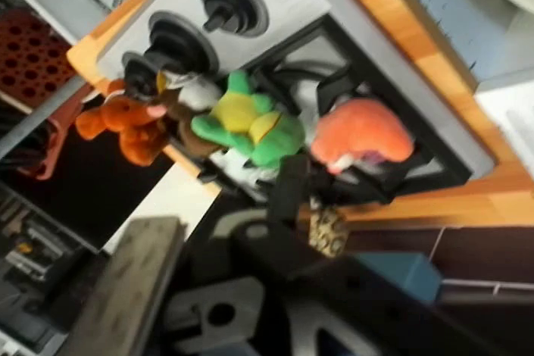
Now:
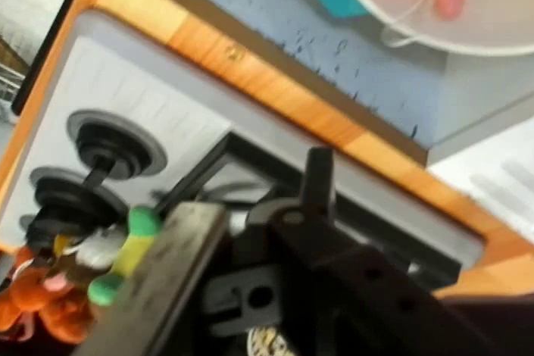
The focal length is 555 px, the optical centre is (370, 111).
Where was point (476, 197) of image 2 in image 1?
[504, 129]
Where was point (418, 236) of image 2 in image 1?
[449, 144]
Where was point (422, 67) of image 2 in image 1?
[492, 19]
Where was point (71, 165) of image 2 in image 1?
[190, 13]
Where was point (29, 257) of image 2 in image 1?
[121, 88]
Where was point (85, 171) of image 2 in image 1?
[204, 18]
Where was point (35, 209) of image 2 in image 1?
[147, 45]
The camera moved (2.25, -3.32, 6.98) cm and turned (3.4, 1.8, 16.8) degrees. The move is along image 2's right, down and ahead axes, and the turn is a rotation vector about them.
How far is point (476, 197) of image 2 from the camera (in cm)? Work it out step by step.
Same point in image 1: (504, 129)
Lens distortion: small
Without the rotation = (504, 129) rotated by (-3.4, -1.8, -16.8) degrees = (490, 125)
Parallax in y = 125 − 197 = -72 px
Pixels from centre = 125 − 111 = 14 px
Depth = (focal length × move down − pixels from centre × move ahead) / parallax = (555 × (-3.32) − 14 × 6.98) / (-72) = (-1842.6 − 97.72) / (-72) = -1940.32 / (-72) = 26.9 cm
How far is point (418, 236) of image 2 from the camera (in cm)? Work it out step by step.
Same point in image 1: (449, 144)
Lens distortion: small
Without the rotation = (449, 144) rotated by (-3.4, -1.8, -16.8) degrees = (443, 155)
Parallax in y = 155 − 236 = -81 px
Pixels from centre = 155 − 111 = 44 px
Depth = (focal length × move down − pixels from centre × move ahead) / parallax = (555 × (-3.32) − 44 × 6.98) / (-81) = (-1842.6 − 307.12) / (-81) = -2149.72 / (-81) = 26.5 cm
